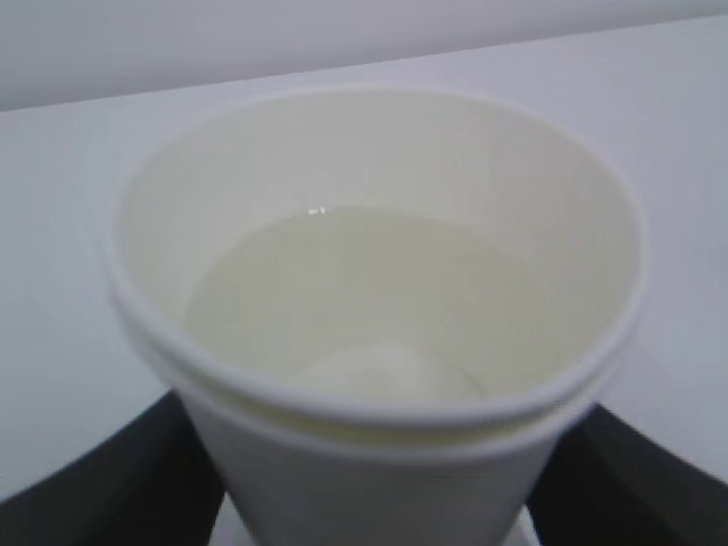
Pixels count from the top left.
camera to the spot at (486, 66) distance pls
A: 14 centimetres
B: 22 centimetres
C: 52 centimetres
D: 34 centimetres
D
Estimate how far the spot at (688, 84) lies from the spot at (666, 135) in the physical scene.
A: 4 centimetres
B: 7 centimetres
B
Which is the more faraway one, the spot at (121, 411) or the spot at (666, 135)?
A: the spot at (666, 135)
B: the spot at (121, 411)
A
Hey, which is nearer the camera, the spot at (3, 286) or the spot at (688, 84)?
A: the spot at (3, 286)
B: the spot at (688, 84)
A
At what distance from the camera does the spot at (42, 338) appear?
A: 17 centimetres
B: 29 centimetres
C: 9 centimetres
A
Please tell me the depth of the spot at (524, 64) as seen from the camera.
A: 34 centimetres
B: 53 centimetres
A
Give an estimate of the distance between the spot at (486, 66) and the spot at (3, 286).
A: 27 centimetres
B: 51 centimetres
A
